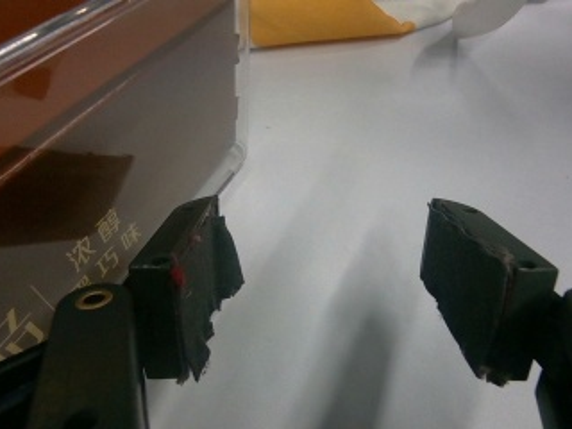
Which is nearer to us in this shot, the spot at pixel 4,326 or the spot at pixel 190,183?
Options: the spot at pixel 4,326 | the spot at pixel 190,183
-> the spot at pixel 4,326
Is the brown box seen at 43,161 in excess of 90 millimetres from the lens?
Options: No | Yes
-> No
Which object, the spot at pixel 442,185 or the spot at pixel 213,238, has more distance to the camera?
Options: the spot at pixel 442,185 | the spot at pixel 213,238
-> the spot at pixel 442,185
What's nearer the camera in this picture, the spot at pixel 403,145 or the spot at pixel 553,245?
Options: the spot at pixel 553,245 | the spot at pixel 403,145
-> the spot at pixel 553,245
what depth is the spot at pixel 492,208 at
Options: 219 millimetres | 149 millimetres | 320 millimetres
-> 149 millimetres
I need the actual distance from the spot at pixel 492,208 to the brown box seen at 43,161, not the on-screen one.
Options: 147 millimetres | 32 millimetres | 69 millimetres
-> 147 millimetres
